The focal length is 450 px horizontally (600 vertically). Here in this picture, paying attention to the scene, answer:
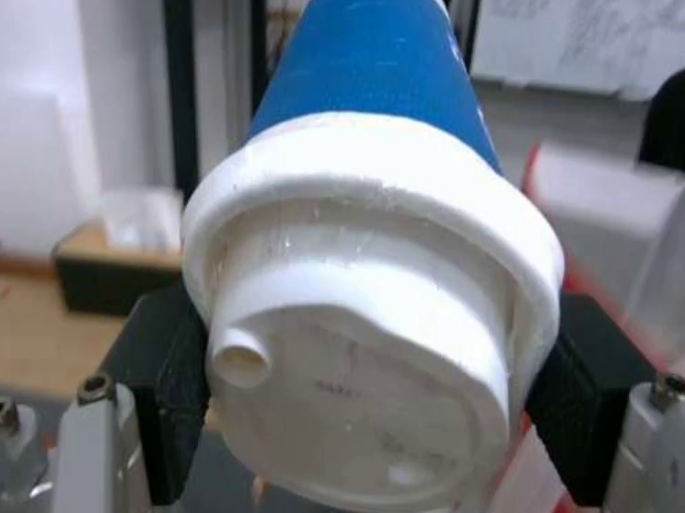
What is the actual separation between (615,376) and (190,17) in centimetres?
79.4

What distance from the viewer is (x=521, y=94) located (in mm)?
2503

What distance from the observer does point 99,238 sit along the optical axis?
2.179 ft

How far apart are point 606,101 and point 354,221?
2849mm

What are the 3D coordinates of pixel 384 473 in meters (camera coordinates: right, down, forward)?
(0.010, 0.039, 0.108)

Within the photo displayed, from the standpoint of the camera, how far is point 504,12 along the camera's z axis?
7.176ft

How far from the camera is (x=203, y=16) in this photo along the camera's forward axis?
873 millimetres

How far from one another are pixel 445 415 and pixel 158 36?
2.849ft

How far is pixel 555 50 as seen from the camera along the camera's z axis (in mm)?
2219

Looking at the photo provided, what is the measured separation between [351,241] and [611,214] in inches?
12.23

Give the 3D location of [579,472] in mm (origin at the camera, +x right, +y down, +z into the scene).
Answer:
(49, 34, 94)

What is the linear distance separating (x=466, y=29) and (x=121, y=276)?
6.701 ft

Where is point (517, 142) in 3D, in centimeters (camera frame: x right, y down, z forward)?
(99.8, -48.6, 260.3)

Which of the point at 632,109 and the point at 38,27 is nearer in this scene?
the point at 38,27

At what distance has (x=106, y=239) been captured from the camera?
660mm

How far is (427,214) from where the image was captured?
7.6 centimetres

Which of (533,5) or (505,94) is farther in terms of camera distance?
(505,94)

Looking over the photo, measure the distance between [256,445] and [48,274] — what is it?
0.76 m

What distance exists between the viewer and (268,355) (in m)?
0.09

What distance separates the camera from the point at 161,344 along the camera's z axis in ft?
0.30

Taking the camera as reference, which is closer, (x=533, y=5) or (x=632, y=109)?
(x=533, y=5)

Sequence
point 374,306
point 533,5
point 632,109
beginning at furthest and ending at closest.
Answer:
point 632,109 → point 533,5 → point 374,306

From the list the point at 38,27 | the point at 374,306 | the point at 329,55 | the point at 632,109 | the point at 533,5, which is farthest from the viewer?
the point at 632,109
